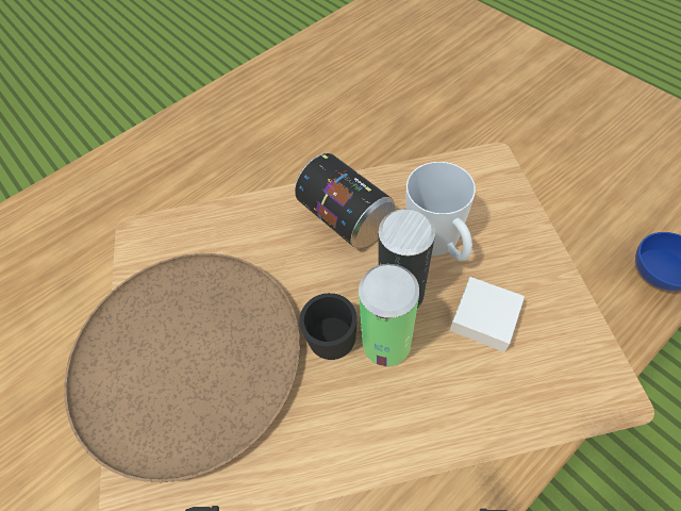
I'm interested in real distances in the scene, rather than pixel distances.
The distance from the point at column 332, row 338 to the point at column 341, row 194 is 16.5 centimetres.
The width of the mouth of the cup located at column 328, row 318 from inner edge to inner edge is 5.0 centimetres.
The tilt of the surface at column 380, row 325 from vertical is 0 degrees.
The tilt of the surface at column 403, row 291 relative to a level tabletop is 0 degrees.
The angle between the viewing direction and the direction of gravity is 32 degrees.
